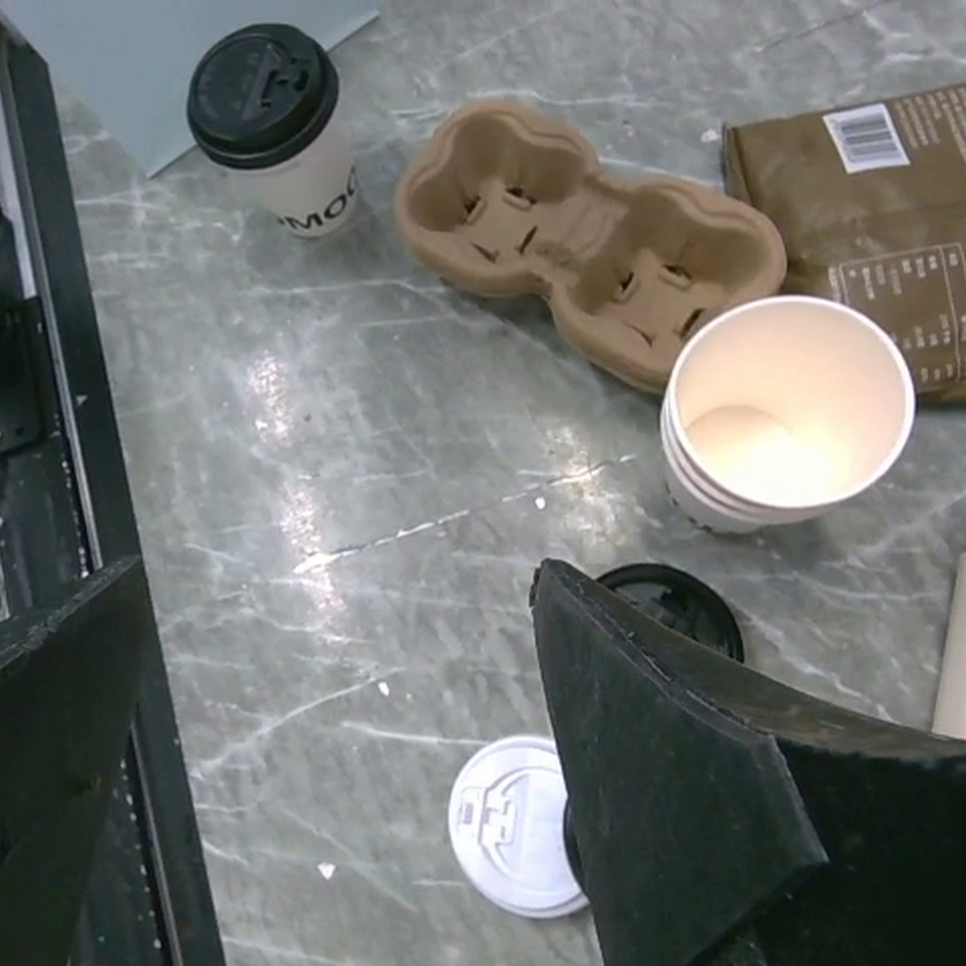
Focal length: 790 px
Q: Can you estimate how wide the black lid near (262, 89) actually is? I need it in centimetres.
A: ~8.6 centimetres
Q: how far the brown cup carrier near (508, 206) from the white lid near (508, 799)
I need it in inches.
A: ~13.7 inches
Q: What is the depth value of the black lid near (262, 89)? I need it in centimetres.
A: ~44.1 centimetres
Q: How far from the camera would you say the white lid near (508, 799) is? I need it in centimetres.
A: ~41.4 centimetres
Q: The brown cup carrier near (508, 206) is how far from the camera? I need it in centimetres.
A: ~49.2 centimetres
